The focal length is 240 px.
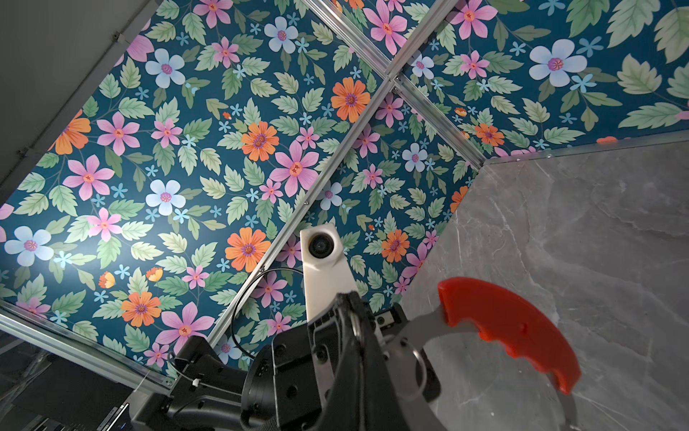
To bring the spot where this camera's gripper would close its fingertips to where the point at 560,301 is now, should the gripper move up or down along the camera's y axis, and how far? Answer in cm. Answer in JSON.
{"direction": "down", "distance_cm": 8.8}

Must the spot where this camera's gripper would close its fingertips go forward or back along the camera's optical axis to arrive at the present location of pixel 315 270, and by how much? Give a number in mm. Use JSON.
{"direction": "forward", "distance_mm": 112}

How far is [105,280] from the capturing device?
24.38 inches

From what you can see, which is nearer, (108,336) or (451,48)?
(451,48)

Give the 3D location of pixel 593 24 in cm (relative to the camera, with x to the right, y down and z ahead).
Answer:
(34.3, -25.4, 35.6)

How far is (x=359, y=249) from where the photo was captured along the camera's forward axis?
773 millimetres

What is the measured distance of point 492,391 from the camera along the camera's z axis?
0.388 m

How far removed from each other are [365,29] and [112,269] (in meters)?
0.890

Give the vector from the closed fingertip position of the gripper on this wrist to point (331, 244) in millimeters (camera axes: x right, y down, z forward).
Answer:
(-25, -20, 122)

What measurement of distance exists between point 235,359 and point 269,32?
87.2 cm

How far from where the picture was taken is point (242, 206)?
0.681 m

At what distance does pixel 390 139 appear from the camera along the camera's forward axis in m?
0.768

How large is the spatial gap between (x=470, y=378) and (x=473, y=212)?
15.19 inches

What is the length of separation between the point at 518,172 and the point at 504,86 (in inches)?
8.13

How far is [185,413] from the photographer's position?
0.264 metres

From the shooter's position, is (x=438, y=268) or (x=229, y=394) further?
(x=438, y=268)

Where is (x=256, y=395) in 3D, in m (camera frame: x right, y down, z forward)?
(-0.091, 0.152, 0.209)

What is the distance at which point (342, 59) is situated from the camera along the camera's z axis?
71.2 centimetres

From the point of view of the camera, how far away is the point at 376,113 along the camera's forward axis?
0.750m

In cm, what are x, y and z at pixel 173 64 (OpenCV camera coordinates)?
(-48.3, -34.4, 61.8)

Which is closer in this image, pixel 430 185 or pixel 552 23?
pixel 552 23

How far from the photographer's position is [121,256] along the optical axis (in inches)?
24.55

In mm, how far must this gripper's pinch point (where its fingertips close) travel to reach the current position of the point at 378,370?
22

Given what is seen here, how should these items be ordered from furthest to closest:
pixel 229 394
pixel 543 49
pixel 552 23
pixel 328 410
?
pixel 543 49 → pixel 552 23 → pixel 229 394 → pixel 328 410

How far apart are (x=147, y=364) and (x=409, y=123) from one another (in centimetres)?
98.9

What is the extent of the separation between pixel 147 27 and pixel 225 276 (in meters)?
0.624

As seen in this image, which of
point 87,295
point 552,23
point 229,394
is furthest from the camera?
point 87,295
